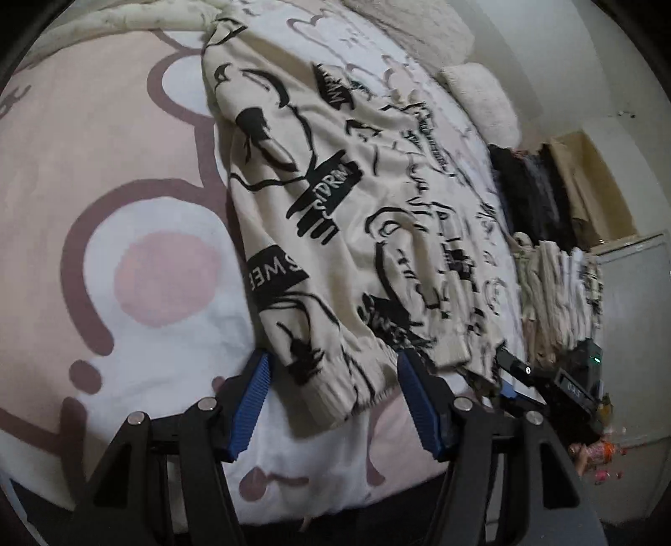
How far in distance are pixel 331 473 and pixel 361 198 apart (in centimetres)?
17.4

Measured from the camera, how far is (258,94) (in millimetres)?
131

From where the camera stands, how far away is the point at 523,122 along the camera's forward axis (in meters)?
0.83

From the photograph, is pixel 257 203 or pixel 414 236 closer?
pixel 257 203

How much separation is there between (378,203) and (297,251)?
86 mm

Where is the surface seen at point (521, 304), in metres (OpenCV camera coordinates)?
(0.398, 0.035, 0.439)

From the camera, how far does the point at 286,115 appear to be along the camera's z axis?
0.14m

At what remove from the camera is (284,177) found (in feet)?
0.43

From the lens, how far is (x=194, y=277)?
10.1 centimetres

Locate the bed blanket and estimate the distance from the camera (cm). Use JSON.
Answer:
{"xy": [125, 209], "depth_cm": 8.3}

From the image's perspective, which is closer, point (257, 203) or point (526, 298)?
point (257, 203)

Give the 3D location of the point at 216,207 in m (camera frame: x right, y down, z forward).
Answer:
(-0.058, -0.040, 0.115)

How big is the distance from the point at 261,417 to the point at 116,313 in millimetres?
77

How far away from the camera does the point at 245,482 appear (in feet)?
0.29

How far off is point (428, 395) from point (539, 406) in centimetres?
27.1

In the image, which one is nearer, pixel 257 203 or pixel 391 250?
pixel 257 203

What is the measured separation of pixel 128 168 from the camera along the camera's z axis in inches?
3.36

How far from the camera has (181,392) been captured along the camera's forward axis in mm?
85
